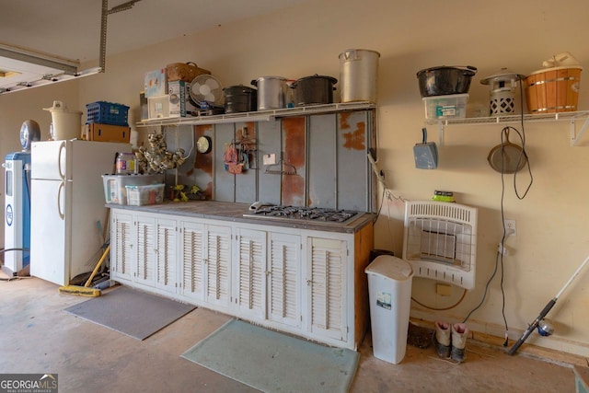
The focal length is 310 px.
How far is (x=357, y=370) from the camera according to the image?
205 centimetres

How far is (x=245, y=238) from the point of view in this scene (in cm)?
256

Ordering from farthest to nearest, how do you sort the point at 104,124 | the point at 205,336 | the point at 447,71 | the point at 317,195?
the point at 104,124 > the point at 317,195 > the point at 205,336 > the point at 447,71

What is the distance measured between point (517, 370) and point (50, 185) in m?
4.59

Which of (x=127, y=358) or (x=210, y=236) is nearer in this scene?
(x=127, y=358)

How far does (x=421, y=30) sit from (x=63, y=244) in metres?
4.07

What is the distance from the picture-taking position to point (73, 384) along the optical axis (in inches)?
74.8

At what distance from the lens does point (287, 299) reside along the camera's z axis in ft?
7.97

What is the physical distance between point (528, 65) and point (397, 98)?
91cm

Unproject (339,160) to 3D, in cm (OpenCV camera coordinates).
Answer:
(41, -33, 283)

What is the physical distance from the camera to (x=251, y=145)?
325 cm

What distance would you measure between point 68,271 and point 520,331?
428 cm

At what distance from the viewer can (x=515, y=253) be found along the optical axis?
231 cm

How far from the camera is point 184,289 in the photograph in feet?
9.55

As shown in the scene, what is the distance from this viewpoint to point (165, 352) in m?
2.24

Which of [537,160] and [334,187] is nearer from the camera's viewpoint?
[537,160]

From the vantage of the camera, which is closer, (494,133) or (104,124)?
(494,133)

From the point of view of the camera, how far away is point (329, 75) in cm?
288

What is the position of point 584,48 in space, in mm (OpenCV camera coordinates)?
(1967, -1004, 2066)

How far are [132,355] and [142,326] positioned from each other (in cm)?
40

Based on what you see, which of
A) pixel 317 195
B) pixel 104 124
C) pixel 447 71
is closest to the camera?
pixel 447 71

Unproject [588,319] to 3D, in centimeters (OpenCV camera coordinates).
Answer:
(206, 87, 214)

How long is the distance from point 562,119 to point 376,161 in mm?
1272
